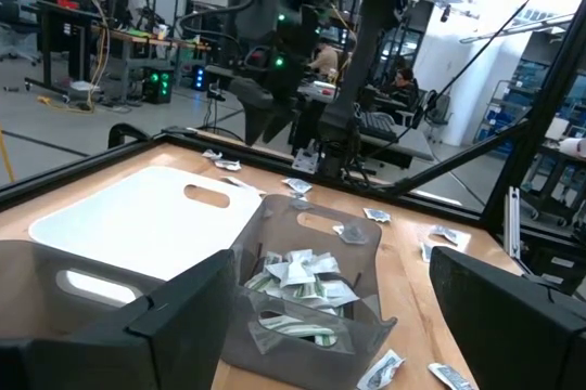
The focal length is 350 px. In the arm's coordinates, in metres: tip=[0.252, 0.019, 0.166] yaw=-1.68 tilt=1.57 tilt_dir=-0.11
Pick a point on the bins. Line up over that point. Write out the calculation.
Bins: pixel (333, 265)
Going straight down, the gripper lands: below the image
Error right in the image ≈ 0.061 m
Error up in the image ≈ 0.241 m
Image right, in the arm's axes = (cos(yaw), sin(yaw)) = (cos(-1.68), sin(-1.68)) = (-0.109, -0.994)
Image up, in the arm's axes = (-sin(yaw), cos(yaw)) = (0.994, -0.109)
Move = error right × image right + error up × image up = 0.061 × (-0.109, -0.994) + 0.241 × (0.994, -0.109) = (0.233, -0.087) m
Target = tip + move = (0.252, 0.019) + (0.233, -0.087) = (0.485, -0.068) m
Distance to move = √(0.233² + (-0.087)²) = 0.249 m
Lined up before the move (within 0.02 m)? 0.249 ≥ 0.02, so no
